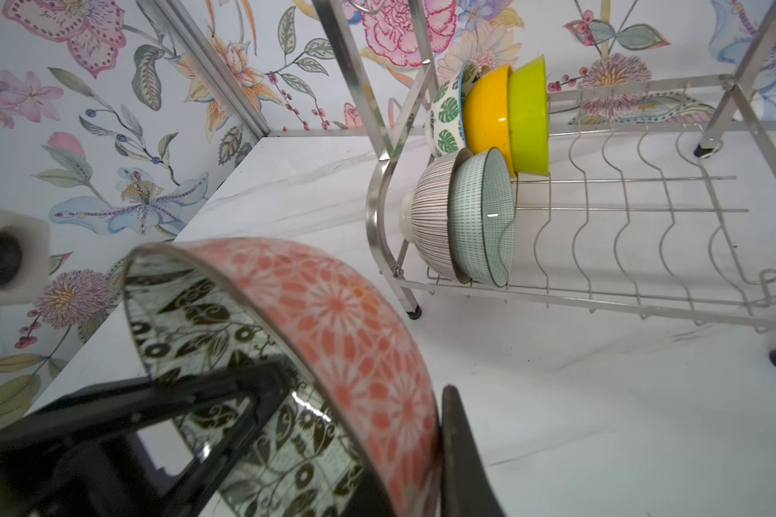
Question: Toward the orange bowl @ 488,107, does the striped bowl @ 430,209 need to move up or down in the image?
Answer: up

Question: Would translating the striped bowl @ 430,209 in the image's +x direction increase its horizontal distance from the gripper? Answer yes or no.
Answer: Yes

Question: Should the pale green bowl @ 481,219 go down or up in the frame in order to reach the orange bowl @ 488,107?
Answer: up

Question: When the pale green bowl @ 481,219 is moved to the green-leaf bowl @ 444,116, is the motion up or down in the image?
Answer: up

